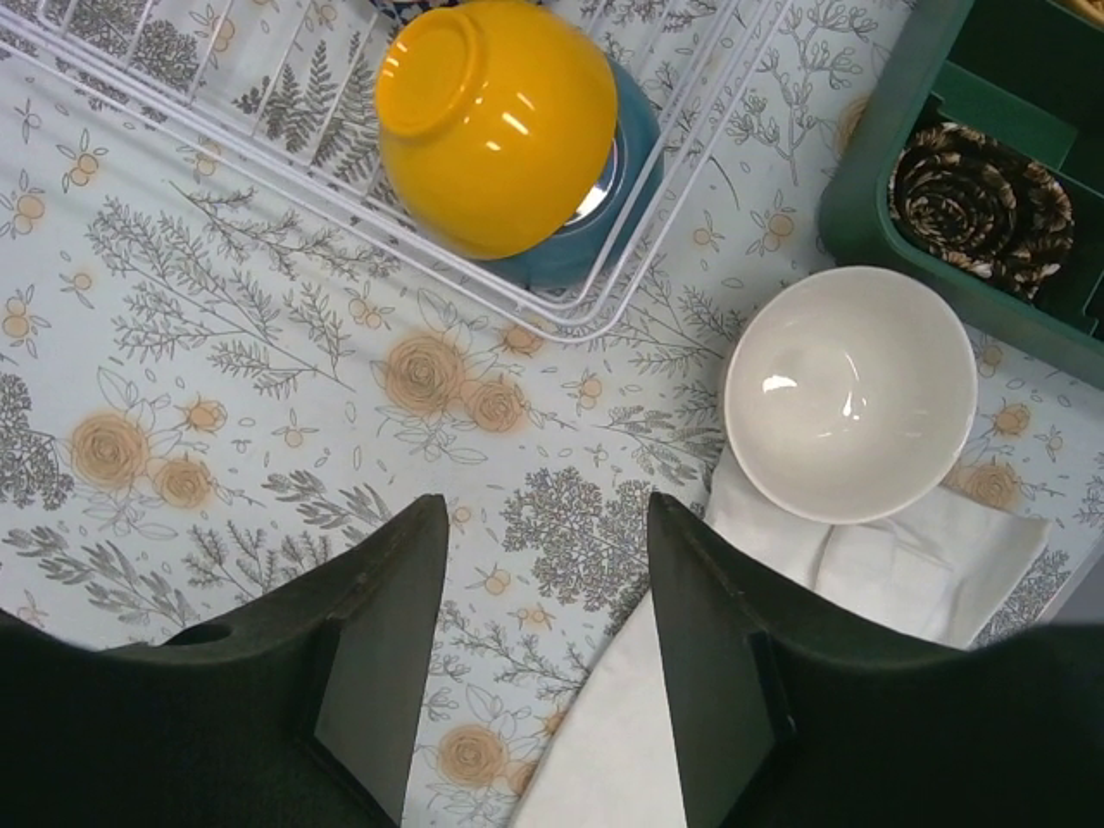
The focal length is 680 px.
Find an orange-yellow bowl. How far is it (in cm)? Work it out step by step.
Pixel: (495, 95)
Edges: (389, 52), (589, 190)
Apparent size = √((589 − 389)² + (190 − 52)²) = 243 px
Real size ≈ 9.8 cm
Depth = focal length × real size ÷ apparent size = 680 × 9.8 ÷ 243 = 27.4 cm
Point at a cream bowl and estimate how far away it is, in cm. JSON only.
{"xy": [849, 404], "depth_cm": 36.3}
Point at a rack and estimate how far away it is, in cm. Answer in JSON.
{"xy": [125, 56], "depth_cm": 32.9}
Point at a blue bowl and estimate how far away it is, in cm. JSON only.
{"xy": [564, 257], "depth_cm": 30.5}
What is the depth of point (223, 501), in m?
0.362
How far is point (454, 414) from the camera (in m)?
0.361
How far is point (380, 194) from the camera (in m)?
0.344
